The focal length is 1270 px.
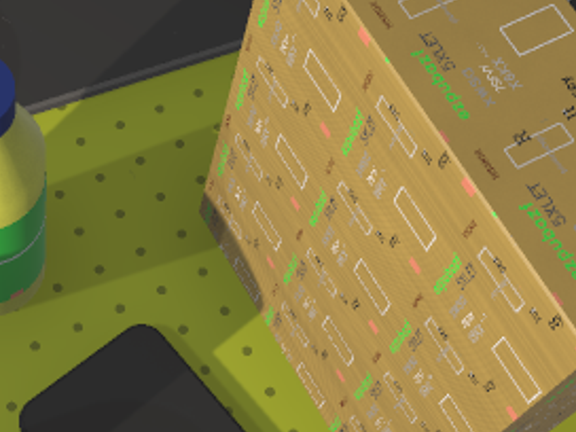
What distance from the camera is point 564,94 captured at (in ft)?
1.24

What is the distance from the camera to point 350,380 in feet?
1.63

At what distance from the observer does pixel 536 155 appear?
14.48 inches

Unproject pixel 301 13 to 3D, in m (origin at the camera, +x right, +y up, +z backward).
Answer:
(0.003, 0.063, -0.407)

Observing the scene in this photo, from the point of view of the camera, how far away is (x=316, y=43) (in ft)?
1.33

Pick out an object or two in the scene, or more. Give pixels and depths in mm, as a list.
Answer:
- phone [113, 15]: 605 mm
- box [447, 185]: 372 mm

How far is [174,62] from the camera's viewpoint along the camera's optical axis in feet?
1.97

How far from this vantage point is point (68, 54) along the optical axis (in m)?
0.59

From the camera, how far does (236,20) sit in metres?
0.61

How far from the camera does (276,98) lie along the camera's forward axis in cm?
45.0

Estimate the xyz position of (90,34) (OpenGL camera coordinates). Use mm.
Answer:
(-93, 85, -598)
